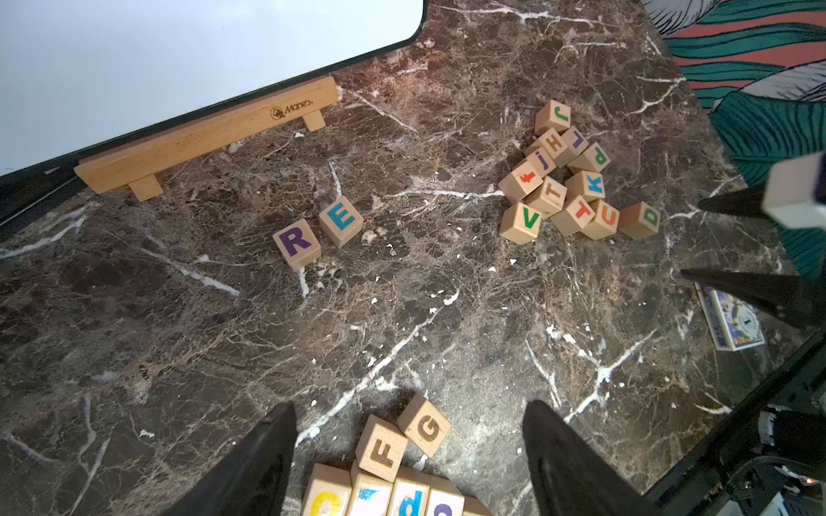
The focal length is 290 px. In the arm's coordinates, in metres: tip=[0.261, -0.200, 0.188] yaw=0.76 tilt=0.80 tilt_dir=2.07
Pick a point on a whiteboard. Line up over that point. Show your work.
Whiteboard: pixel (179, 57)
Going straight down, the gripper lands at: (355, 371)
Offset right in the picture ≈ -0.137 m
Offset up in the picture ≈ 0.199 m
Picture right, in the arm's axes = (cos(yaw), sin(yaw)) = (cos(0.76), sin(0.76)) = (0.725, 0.689)
Picture up, in the arm's axes = (-sin(yaw), cos(yaw)) = (-0.689, 0.725)
Move = offset right × picture right + offset up × picture up = -0.137 × (0.725, 0.689) + 0.199 × (-0.689, 0.725) = (-0.236, 0.050) m
New position = tip + move = (0.261, -0.200) + (-0.236, 0.050) = (0.025, -0.150) m
Distance to move = √((-0.236)² + 0.050²) = 0.241 m
Lined up before moving (within 0.02 m)? 0.241 ≥ 0.02, so no
